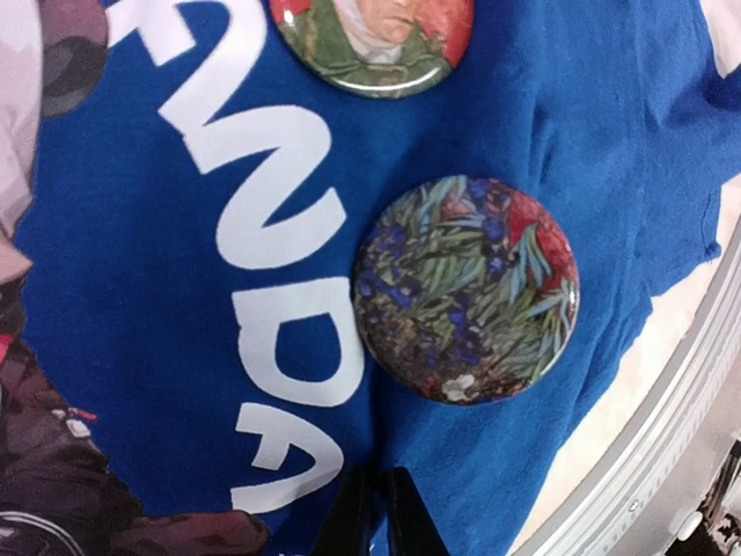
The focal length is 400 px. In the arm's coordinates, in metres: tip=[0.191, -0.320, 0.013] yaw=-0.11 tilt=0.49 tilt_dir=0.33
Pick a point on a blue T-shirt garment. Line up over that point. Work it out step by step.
Blue T-shirt garment: pixel (593, 104)
Spot straight below the gripper: (368, 480)
Error right in the picture ≈ 0.068 m
Error up in the picture ≈ 0.097 m
Picture right, in the arm's axes = (cos(yaw), sin(yaw)) = (cos(-0.11), sin(-0.11)) = (0.994, -0.110)
Picture up, in the arm's axes = (-sin(yaw), cos(yaw)) = (0.110, 0.994)
Move = error right × picture right + error up × picture up = 0.068 × (0.994, -0.110) + 0.097 × (0.110, 0.994) = (0.078, 0.089) m
New position = tip + move = (0.191, -0.320) + (0.078, 0.089) = (0.269, -0.231) m
Distance to move = √(0.078² + 0.089²) = 0.118 m
Already lined up (within 0.02 m)? 0.118 ≥ 0.02, so no
